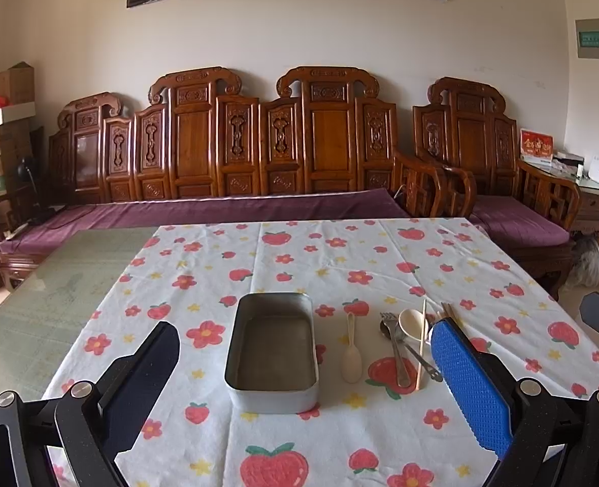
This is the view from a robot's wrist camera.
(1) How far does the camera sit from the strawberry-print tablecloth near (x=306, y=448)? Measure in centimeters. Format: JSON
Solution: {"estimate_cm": 32.6}
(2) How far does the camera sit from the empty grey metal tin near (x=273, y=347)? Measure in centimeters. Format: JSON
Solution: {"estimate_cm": 49.0}
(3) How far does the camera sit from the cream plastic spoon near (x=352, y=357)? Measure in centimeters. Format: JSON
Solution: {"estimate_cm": 46.8}
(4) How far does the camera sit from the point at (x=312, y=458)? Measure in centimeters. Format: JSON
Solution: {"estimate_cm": 31.3}
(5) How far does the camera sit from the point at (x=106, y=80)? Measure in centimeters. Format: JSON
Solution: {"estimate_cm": 139.3}
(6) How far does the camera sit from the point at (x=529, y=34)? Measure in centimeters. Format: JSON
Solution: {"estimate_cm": 125.0}
